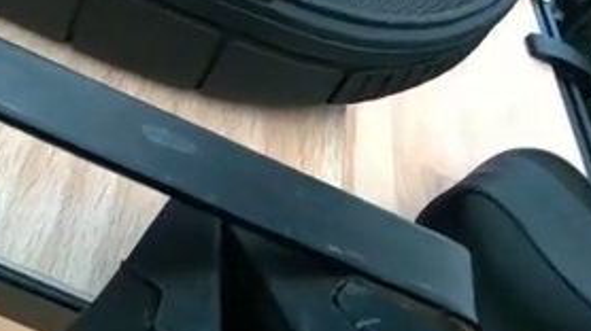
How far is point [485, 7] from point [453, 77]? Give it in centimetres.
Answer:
32.2 centimetres
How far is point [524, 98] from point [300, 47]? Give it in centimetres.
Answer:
39.3 centimetres
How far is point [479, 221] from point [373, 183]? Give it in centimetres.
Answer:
7.9 centimetres
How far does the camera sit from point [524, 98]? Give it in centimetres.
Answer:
50.1 centimetres
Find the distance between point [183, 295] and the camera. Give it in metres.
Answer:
0.070 metres
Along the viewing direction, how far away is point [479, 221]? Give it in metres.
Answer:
0.307 metres
